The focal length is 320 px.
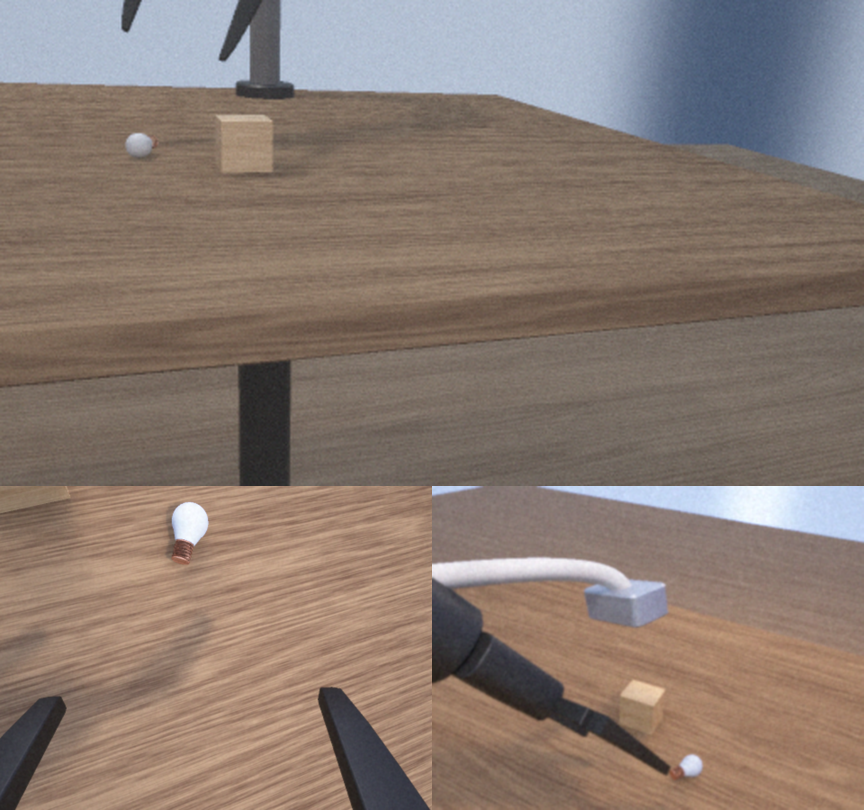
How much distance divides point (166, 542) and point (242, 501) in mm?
61

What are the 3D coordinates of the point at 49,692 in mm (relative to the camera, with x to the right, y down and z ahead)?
(-98, 26, 193)

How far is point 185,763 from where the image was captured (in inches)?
8.15

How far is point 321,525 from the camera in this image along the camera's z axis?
0.230m

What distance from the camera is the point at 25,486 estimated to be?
17.3cm

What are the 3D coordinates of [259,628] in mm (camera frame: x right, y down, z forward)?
(30, -13, 219)

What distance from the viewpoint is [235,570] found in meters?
0.217

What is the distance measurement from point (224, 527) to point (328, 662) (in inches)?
4.76

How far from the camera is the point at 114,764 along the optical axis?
0.652 ft

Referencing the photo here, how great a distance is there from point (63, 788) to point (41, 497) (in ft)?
0.560

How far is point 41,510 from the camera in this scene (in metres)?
0.194

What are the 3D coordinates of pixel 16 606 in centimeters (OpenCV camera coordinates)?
(-11.6, -2.4, 19.1)

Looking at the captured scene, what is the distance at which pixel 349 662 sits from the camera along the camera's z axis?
0.232 meters

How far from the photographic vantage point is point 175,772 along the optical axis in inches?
8.10

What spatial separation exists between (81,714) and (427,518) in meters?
0.295

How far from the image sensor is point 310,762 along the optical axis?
224 millimetres
